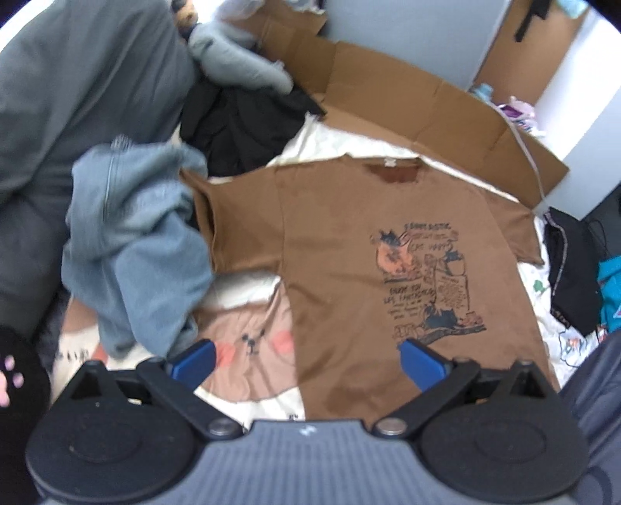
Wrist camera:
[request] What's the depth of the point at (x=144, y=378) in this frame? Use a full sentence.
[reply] In camera coordinates, the point at (x=144, y=378) has a depth of 7.7 cm.
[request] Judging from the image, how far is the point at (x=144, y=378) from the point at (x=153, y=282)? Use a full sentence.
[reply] In the real scene, the point at (x=144, y=378) and the point at (x=153, y=282) are separated by 28.7 cm, point to point.
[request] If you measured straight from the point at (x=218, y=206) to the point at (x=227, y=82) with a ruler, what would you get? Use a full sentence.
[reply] The vector from the point at (x=218, y=206) to the point at (x=227, y=82) has a length of 32.3 cm.
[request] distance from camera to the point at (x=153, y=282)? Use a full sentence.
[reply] Seen from the camera, the point at (x=153, y=282) lies at a depth of 32.6 cm.
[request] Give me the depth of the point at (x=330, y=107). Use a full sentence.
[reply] The range from the camera to the point at (x=330, y=107) is 73.4 cm.
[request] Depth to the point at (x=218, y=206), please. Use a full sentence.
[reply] In this image, the depth of the point at (x=218, y=206) is roughly 37.9 cm.
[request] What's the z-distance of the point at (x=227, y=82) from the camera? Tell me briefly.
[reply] The point at (x=227, y=82) sits 48.4 cm from the camera.
